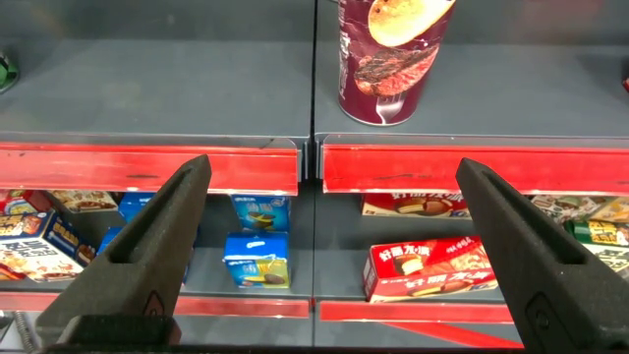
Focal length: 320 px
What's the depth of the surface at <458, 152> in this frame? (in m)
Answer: 0.247 m.
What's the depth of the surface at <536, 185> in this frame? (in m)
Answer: 0.254 m.
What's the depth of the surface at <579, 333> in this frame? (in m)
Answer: 0.066 m.
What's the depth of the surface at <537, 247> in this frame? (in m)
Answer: 0.081 m.
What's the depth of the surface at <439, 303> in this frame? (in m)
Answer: 0.565 m.
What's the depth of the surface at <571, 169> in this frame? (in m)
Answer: 0.249 m.
